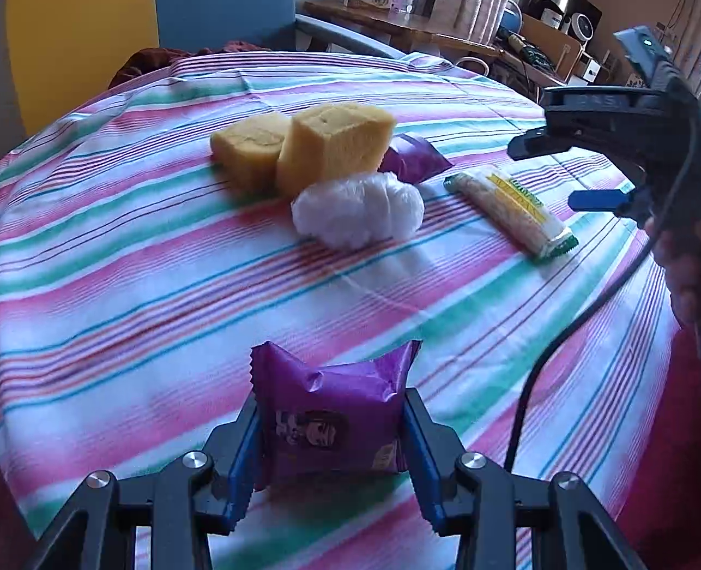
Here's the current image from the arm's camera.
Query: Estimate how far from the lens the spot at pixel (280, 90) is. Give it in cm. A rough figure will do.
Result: 32
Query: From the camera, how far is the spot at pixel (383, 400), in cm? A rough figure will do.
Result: 9
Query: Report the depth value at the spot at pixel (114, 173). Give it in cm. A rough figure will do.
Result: 20
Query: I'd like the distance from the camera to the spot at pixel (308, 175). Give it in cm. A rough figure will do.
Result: 18
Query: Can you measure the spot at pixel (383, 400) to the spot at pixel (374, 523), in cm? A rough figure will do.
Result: 6
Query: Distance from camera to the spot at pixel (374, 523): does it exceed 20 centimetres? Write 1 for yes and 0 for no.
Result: 0
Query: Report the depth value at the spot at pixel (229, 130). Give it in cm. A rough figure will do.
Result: 21
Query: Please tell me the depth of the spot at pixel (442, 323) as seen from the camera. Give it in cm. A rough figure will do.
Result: 17
